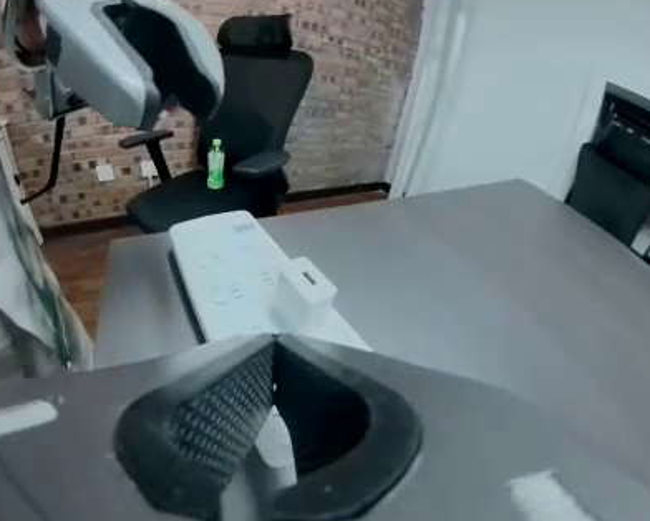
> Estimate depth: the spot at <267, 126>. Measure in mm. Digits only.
789
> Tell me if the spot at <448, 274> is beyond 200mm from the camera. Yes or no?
yes
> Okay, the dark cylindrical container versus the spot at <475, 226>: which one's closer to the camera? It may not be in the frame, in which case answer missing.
missing
